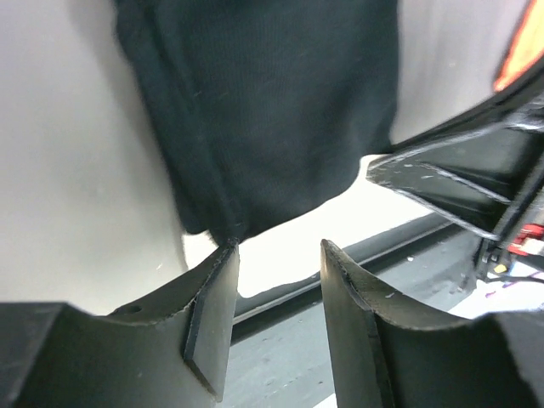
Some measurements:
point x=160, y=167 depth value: 0.142 metres
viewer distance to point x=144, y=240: 0.150 metres
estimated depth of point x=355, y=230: 0.239 metres
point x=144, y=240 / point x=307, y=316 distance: 0.140 metres
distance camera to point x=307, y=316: 0.242 metres
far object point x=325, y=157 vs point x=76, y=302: Point x=325, y=157
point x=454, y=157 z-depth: 0.179 metres
